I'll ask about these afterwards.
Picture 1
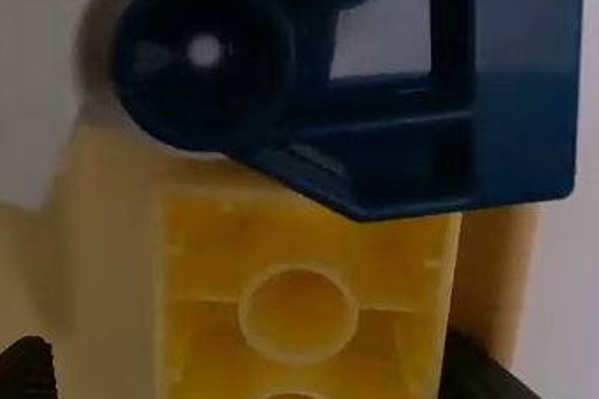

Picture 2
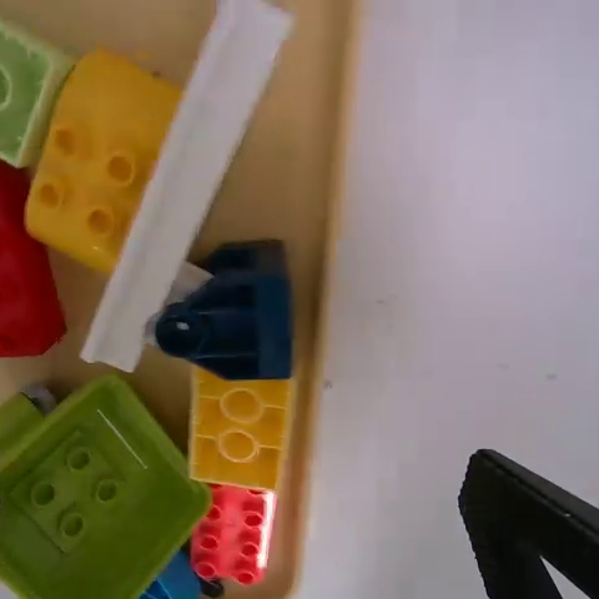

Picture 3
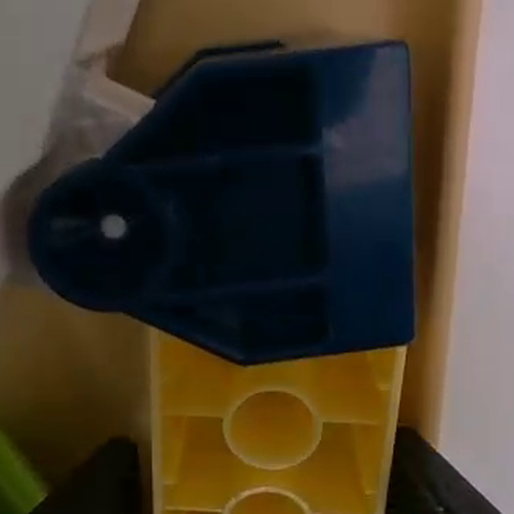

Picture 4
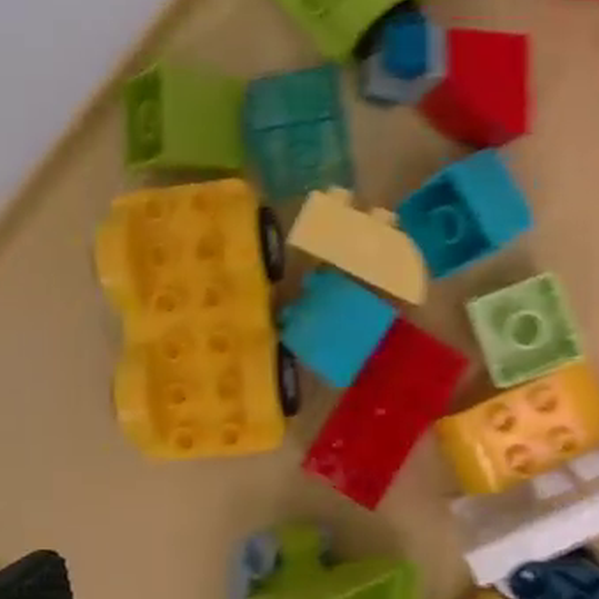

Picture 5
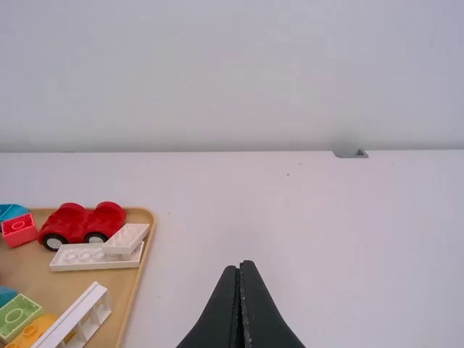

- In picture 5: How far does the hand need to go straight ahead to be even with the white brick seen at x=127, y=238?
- 19.7 cm
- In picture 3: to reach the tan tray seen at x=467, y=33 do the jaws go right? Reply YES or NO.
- YES
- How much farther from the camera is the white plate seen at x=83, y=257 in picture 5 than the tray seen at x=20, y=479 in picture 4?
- 4.5 cm
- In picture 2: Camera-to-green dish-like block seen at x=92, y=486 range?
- 16.8 cm
